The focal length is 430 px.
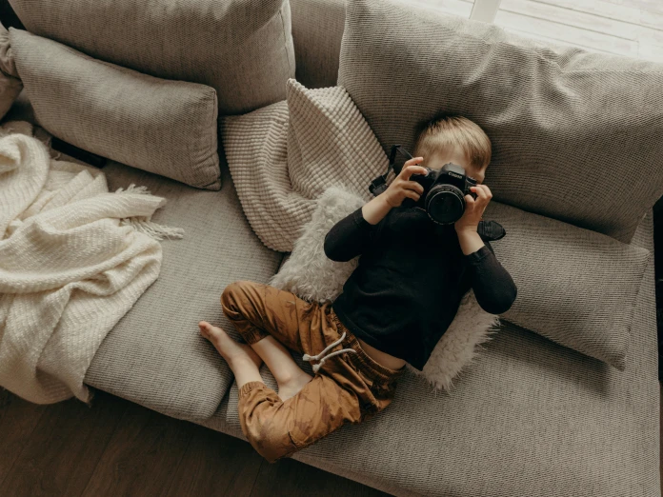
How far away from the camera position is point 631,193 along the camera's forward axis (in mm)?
970

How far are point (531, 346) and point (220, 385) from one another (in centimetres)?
77

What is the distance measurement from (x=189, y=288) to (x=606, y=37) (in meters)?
1.79

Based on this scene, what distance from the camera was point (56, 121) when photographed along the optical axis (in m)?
1.23

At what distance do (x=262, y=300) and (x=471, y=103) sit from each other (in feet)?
2.21

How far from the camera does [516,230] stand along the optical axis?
105cm

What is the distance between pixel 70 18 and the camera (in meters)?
1.16

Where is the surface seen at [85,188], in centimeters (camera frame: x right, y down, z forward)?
(-69, -17, 122)

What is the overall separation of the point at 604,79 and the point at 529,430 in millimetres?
797

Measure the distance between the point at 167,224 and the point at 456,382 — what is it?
89 centimetres

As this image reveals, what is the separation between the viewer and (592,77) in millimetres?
955

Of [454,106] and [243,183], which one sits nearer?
[454,106]

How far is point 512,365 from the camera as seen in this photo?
106cm

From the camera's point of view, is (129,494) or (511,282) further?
(129,494)

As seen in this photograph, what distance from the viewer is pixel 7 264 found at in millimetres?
1059

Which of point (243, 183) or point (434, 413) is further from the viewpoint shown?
point (243, 183)

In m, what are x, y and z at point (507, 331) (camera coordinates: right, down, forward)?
(0.45, 0.21, 1.10)

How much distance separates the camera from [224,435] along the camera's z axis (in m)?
1.33

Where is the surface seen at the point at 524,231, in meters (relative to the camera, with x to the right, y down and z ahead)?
(0.46, -0.04, 1.04)

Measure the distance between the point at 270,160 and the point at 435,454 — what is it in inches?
32.9

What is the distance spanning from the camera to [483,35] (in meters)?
1.01
